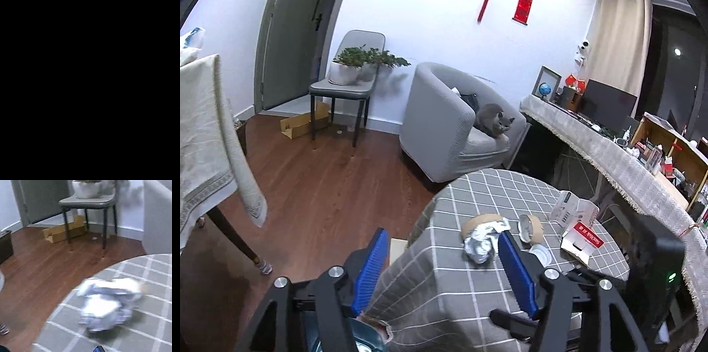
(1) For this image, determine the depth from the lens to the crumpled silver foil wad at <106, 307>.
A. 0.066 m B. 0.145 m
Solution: B
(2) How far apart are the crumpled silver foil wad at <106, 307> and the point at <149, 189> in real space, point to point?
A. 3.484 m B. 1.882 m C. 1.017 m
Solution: C
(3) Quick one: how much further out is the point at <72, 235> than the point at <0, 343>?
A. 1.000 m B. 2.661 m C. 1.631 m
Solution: A
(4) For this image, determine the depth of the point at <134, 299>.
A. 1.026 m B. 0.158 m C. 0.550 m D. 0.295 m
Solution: B
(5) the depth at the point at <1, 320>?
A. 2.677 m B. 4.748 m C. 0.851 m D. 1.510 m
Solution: C
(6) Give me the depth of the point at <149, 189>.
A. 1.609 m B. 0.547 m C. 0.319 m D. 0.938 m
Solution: D
